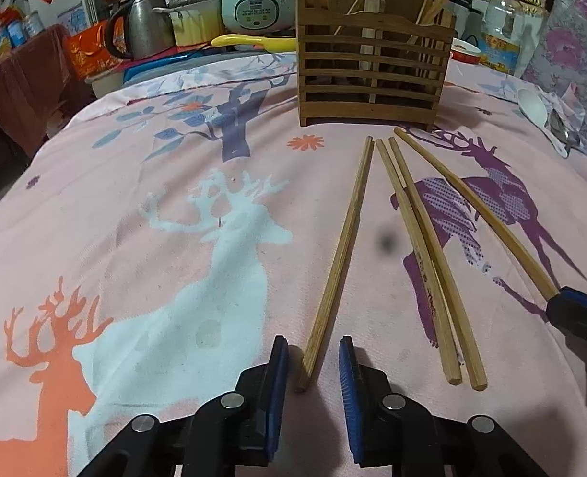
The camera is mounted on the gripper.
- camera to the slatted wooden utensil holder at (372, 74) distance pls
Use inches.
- It's about 9 inches away.
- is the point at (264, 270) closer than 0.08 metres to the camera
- no
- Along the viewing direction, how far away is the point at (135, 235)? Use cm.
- 17 centimetres or so.
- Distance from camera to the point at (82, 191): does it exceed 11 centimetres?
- yes
